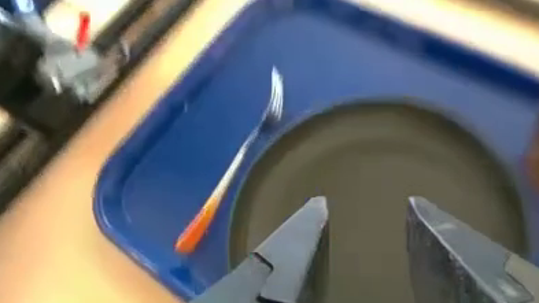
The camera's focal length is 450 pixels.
> Would shifting the gripper slightly rightward, as seen by the camera, bring it nearer to the orange handle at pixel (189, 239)?
No.
> With sorted(objs, key=lambda o: o.x), would the tray at pixel (351, 56) appear after or before a detection at the image's centre column?
After.
